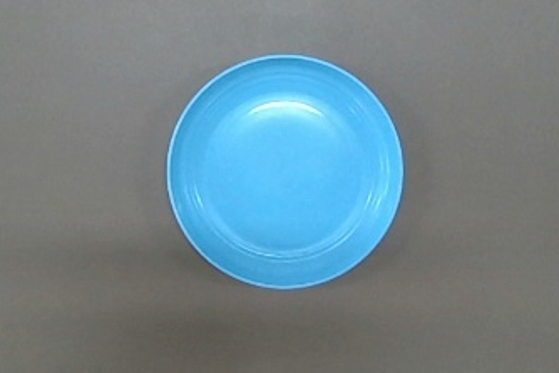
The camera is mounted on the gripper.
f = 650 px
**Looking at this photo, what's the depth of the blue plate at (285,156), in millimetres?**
559

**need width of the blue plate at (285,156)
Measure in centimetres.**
19.6

